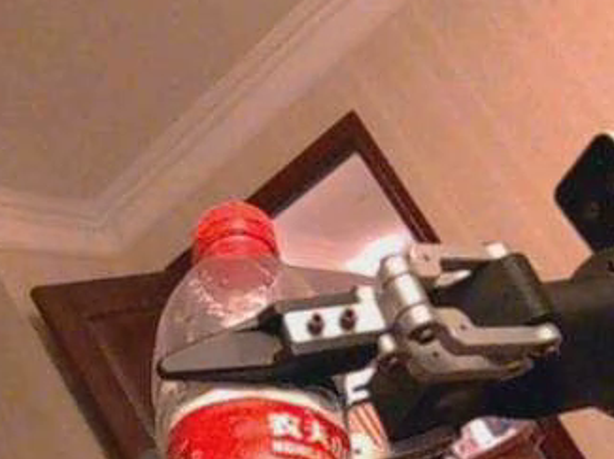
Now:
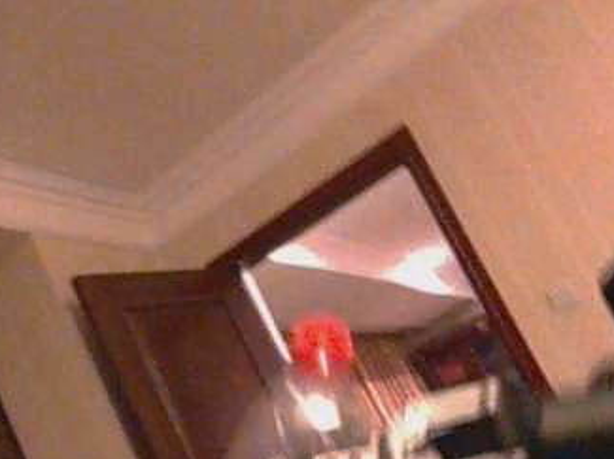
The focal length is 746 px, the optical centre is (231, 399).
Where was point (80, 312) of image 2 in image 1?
[42, 325]
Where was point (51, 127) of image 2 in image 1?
out of view
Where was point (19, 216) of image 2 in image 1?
out of view
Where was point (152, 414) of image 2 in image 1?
[124, 421]
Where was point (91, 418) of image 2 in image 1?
[63, 431]
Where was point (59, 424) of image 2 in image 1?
[31, 440]
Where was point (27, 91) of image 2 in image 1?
out of view
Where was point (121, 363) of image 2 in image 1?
[89, 372]
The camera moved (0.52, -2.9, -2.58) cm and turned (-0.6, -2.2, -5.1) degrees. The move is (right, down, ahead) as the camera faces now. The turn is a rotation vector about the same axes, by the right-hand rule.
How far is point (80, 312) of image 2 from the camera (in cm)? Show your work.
In image 1: (42, 325)
Lens distortion: small
With the camera's turn undone = (42, 325) rotated by (0.6, 2.2, 5.1) degrees = (80, 303)
Shift in y = 303 − 312 = -9 px, too small to triangulate
Estimated depth ≈ 242.4 cm
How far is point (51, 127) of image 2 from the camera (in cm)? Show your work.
In image 1: out of view, so can't triangulate
Estimated depth ≈ 237.6 cm
